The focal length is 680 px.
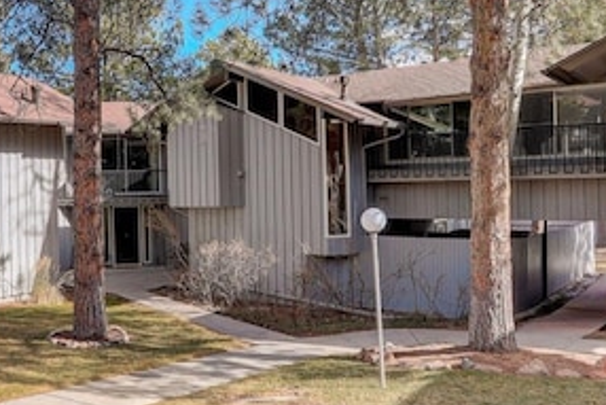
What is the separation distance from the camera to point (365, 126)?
1568 centimetres

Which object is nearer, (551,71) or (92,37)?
(92,37)

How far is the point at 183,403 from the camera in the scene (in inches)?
265

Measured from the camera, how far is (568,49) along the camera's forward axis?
1678cm

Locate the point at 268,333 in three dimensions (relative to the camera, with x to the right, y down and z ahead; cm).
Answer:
(-62, 217, 1142)

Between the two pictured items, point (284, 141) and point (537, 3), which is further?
point (284, 141)

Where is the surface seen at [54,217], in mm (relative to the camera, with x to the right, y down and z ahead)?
(-5779, 345, 15181)

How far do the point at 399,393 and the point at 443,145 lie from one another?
949cm

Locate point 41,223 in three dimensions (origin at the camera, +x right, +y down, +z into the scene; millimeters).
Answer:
(-5960, 483, 14867)

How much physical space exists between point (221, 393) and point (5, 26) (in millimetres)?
6648

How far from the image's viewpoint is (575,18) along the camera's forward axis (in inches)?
390

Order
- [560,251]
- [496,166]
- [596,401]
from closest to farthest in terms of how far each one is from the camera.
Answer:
[596,401]
[496,166]
[560,251]

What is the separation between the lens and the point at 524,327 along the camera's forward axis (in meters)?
13.2

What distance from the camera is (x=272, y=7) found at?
9.72m

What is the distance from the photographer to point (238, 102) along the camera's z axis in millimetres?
15603

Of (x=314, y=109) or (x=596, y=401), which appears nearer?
(x=596, y=401)

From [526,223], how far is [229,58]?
31.4 ft

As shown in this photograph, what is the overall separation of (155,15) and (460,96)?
705 centimetres

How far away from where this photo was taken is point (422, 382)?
7.61 metres

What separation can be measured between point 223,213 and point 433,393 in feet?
31.2

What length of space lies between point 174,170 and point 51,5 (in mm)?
6545

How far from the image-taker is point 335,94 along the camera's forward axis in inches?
645

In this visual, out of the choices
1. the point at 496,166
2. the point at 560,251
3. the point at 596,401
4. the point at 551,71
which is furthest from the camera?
the point at 560,251
